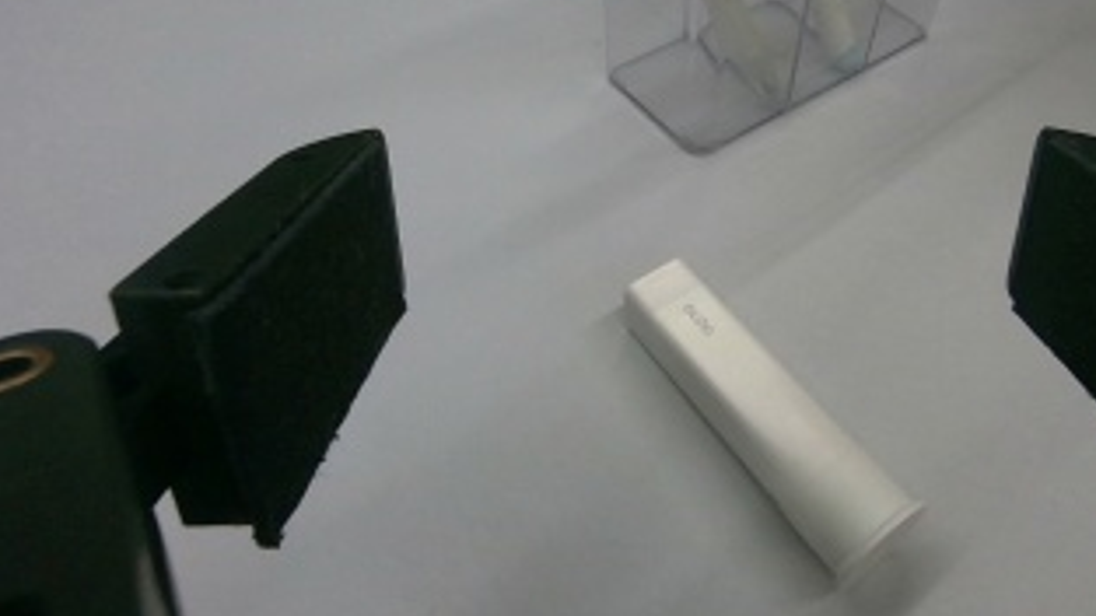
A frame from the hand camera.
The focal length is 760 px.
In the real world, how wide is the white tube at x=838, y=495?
~0.8 inches.
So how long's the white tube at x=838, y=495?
~3.5 inches.
